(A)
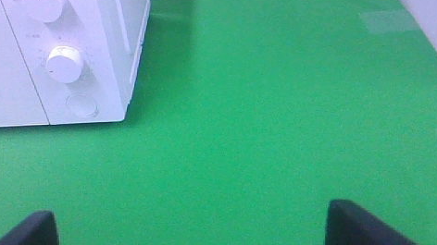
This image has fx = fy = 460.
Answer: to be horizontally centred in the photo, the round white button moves right.
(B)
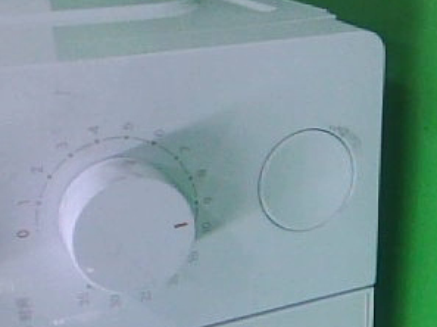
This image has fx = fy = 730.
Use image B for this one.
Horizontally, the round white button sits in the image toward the right.
